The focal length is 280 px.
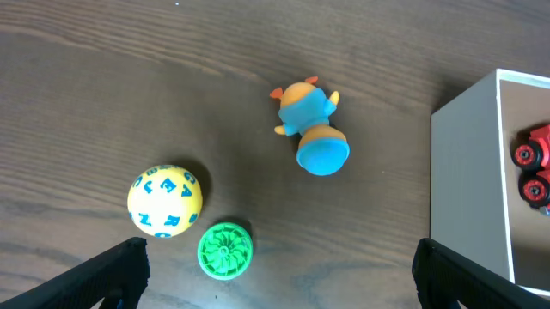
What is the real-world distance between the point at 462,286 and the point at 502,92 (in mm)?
284

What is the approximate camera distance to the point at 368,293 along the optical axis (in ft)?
0.925

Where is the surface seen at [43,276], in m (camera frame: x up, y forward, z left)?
(-0.117, 0.265, 0.224)

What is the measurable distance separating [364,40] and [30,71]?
41.4cm

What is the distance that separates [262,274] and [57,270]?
0.652 ft

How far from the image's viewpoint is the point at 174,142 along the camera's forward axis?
313 millimetres

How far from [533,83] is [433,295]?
0.279m

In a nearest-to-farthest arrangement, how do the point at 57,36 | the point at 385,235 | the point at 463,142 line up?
the point at 463,142 < the point at 385,235 < the point at 57,36

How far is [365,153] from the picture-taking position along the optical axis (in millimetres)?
326

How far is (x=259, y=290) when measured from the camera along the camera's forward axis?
0.276 m

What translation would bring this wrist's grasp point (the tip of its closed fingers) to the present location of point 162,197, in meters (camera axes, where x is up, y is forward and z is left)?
(-0.002, 0.139, 0.095)

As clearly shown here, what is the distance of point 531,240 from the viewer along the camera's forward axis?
30.7 cm

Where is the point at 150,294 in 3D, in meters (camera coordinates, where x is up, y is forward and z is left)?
(-0.135, 0.267, 0.122)

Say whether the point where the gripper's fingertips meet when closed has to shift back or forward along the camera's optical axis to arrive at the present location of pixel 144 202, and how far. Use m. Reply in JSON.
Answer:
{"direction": "forward", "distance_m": 0.137}

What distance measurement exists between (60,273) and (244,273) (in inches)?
6.97

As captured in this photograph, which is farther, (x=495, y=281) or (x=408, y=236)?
(x=408, y=236)

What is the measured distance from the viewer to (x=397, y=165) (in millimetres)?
325

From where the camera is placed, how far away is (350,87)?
1.149ft

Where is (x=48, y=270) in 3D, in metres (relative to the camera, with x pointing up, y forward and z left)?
(-0.112, 0.267, 0.221)

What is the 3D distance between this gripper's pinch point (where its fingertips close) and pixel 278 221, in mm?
204

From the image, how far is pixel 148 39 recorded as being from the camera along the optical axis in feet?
1.146

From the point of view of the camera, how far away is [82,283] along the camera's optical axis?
6.9 centimetres

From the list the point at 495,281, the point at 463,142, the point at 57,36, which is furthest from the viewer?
the point at 57,36

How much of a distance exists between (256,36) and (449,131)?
257mm

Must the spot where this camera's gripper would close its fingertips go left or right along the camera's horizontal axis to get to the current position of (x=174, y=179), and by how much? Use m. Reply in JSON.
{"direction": "left", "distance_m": 0.089}

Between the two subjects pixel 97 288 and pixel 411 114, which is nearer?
pixel 97 288
